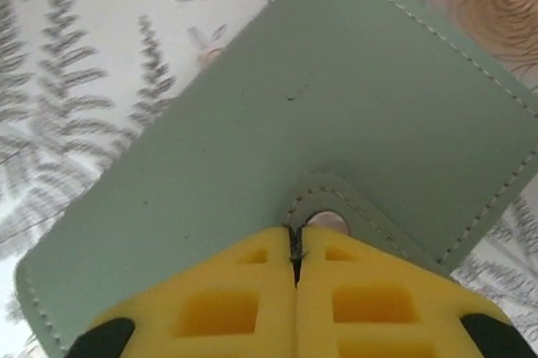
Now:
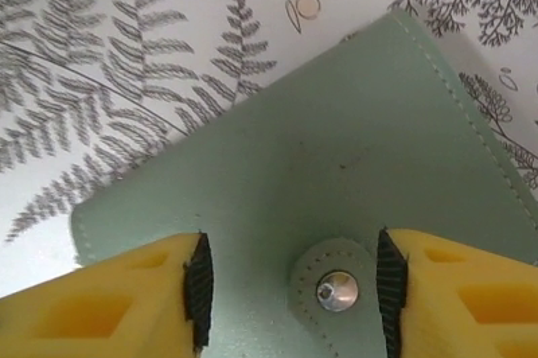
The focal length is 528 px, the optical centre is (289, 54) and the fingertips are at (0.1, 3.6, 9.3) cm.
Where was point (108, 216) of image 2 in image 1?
[46, 261]
